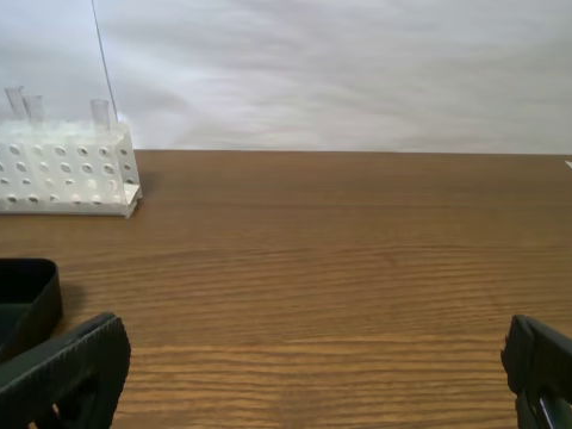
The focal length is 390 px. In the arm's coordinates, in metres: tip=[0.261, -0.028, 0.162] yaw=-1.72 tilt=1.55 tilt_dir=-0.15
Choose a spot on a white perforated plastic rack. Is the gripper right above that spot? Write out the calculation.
White perforated plastic rack: pixel (26, 165)
Spot straight below the gripper: below the image
Offset right in the image ≈ -0.307 m
Offset up in the image ≈ 0.304 m
Image right, in the arm's axes = (cos(yaw), sin(yaw)) = (cos(-1.72), sin(-1.72)) = (-0.149, -0.989)
Image up, in the arm's axes = (-sin(yaw), cos(yaw)) = (0.989, -0.149)
Move = offset right × image right + offset up × image up = -0.307 × (-0.149, -0.989) + 0.304 × (0.989, -0.149) = (0.346, 0.258) m
New position = tip + move = (0.261, -0.028) + (0.346, 0.258) = (0.607, 0.230) m
Length of the move = √(0.346² + 0.258²) = 0.432 m
Lined up (within 0.02 m)? 0.432 ≥ 0.02, so no
